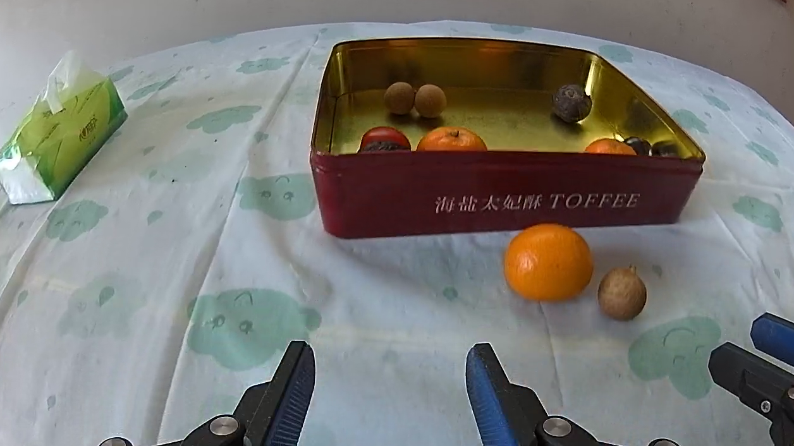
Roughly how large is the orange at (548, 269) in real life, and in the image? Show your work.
Real span ≈ 3.4 cm
Edge pixels: (548, 223), (548, 301)
Span in the image = 301 - 223 = 78 px
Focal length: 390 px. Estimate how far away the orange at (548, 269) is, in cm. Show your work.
Depth = focal length × real span / span in the image = 390 × 3.4 / 78 = 17.0 cm
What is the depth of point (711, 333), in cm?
15.3
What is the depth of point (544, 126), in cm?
28.3
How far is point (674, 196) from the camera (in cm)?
19.1
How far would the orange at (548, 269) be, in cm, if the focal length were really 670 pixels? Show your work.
Depth = focal length × real span / span in the image = 670 × 3.4 / 78 = 29.2 cm
